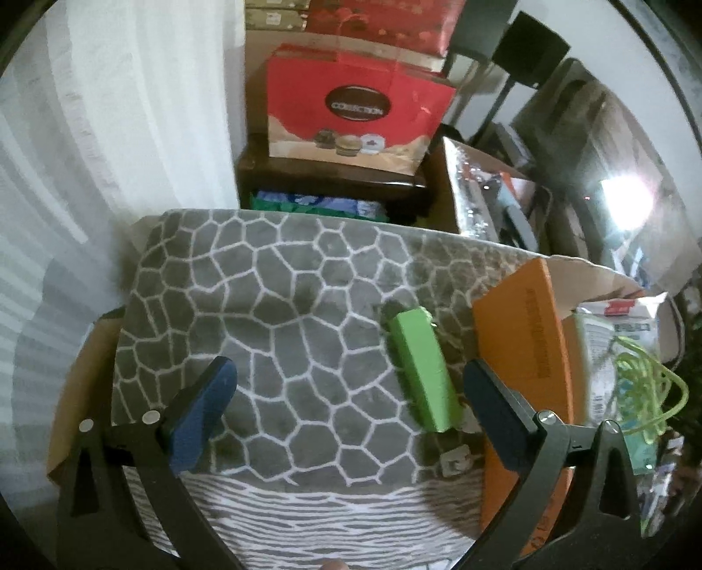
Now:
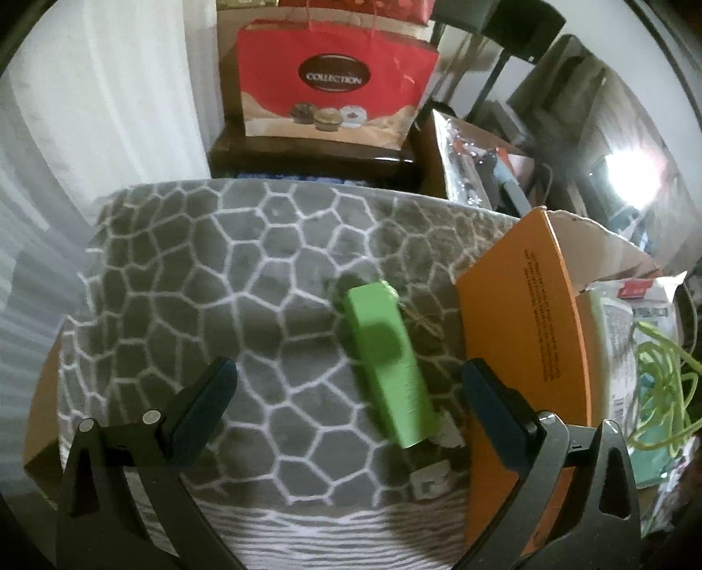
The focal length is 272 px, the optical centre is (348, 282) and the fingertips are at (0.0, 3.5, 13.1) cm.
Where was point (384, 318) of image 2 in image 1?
[423, 336]
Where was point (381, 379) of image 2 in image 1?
[422, 381]
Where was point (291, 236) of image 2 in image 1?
[344, 268]
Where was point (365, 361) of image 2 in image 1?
[407, 368]
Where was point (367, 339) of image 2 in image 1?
[412, 352]
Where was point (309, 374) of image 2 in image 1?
[364, 379]
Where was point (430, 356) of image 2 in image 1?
[453, 364]
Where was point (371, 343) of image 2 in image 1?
[415, 355]
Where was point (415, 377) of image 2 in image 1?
[445, 379]
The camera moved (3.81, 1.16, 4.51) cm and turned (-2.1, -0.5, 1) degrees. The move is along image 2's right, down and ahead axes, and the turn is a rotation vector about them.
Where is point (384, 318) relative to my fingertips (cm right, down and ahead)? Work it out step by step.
Match in image 1: (423, 336)
Lens distortion: too large to triangulate
Depth ≈ 15.0 cm
Right of the camera = (x - centre x) * depth / focal length = (384 - 348) * 15.0 / 272 = 2.0 cm
Down from the camera = (y - centre y) * depth / focal length = (318 - 282) * 15.0 / 272 = 2.0 cm
Offset = (right, down, depth) - fingertips = (2.0, 2.0, 15.0) - (0.0, 3.5, 13.1) = (2.0, -1.5, 1.9) cm
If I closed now, would that point be between the fingertips? no
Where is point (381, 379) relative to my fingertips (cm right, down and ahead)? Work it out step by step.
Match in image 1: (422, 381)
Lens distortion: too large to triangulate
Depth ≈ 13.7 cm
Right of the camera ≈ 1.8 cm
Down from the camera ≈ 5.1 cm
Offset = (right, down, depth) - fingertips = (1.8, 5.1, 13.7) - (0.0, 3.5, 13.1) = (1.8, 1.6, 0.6) cm
If I closed now, would that point be between the fingertips? maybe
